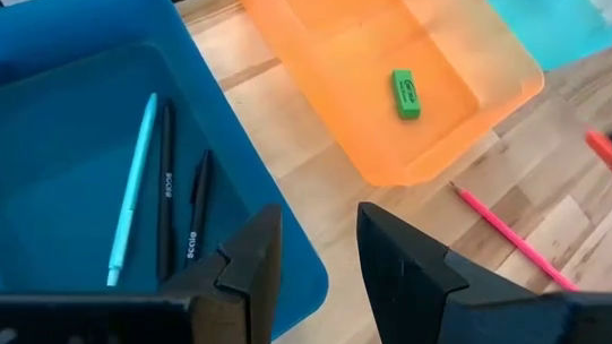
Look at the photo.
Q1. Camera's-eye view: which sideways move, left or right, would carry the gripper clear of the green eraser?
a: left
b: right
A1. a: left

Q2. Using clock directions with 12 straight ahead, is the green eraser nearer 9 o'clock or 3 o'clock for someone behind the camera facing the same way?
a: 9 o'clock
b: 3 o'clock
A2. b: 3 o'clock

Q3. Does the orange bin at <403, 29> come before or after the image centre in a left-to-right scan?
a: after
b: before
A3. a: after

